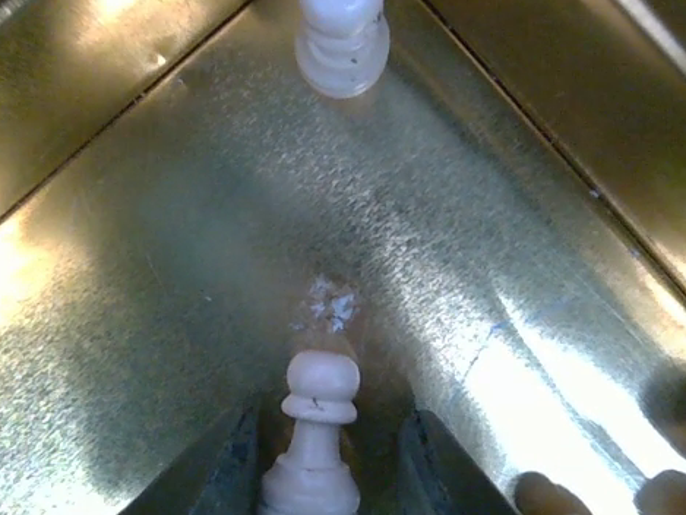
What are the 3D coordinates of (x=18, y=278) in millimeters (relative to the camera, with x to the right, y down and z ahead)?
(-57, 4, 98)

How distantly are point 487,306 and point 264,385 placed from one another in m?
0.040

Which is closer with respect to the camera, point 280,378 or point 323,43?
point 323,43

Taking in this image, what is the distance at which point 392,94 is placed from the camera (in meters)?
0.098

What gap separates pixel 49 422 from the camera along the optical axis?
0.323 ft

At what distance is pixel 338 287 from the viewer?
0.098 m

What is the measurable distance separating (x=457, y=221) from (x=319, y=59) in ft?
0.116

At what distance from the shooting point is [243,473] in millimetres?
84

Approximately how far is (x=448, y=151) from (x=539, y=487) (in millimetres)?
59

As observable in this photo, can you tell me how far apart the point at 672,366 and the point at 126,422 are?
0.093 meters

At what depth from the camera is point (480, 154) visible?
98mm

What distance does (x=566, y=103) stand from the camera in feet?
0.275

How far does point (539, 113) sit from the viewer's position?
9.5 centimetres

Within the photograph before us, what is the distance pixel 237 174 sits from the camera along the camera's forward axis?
0.098 meters

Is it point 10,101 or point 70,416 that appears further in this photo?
point 70,416

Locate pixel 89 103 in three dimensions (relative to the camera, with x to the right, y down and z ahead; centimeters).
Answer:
(-3.9, -2.4, 8.7)

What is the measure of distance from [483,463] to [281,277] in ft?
0.152

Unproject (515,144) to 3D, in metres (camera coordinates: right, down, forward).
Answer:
(0.029, -0.019, 0.097)

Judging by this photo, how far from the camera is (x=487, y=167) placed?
0.321ft

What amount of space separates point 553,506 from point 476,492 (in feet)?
0.132
